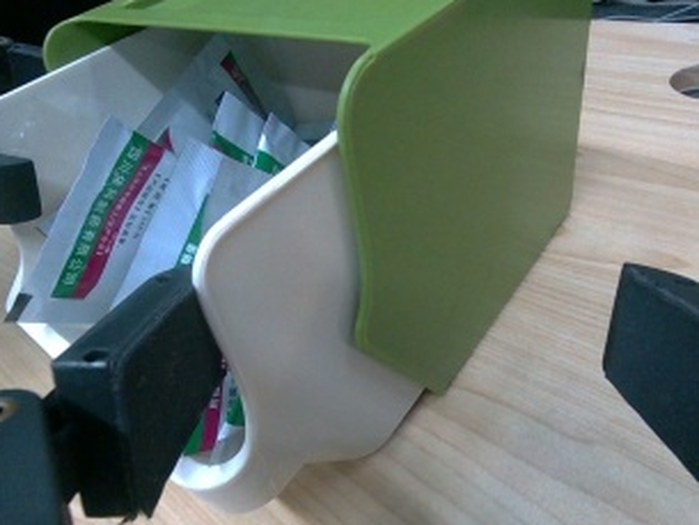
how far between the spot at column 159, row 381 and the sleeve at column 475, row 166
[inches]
The sleeve at column 475, row 166 lies at a distance from the spot at column 159, row 381 of about 4.2 inches.
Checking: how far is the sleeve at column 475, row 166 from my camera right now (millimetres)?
In camera coordinates, the sleeve at column 475, row 166 has a depth of 143 millimetres.
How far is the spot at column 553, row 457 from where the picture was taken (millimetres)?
The spot at column 553, row 457 has a depth from the camera of 157 millimetres.
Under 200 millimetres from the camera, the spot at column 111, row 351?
Yes.
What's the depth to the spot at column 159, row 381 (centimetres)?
Seen from the camera, the spot at column 159, row 381 lies at a depth of 6.8 centimetres.
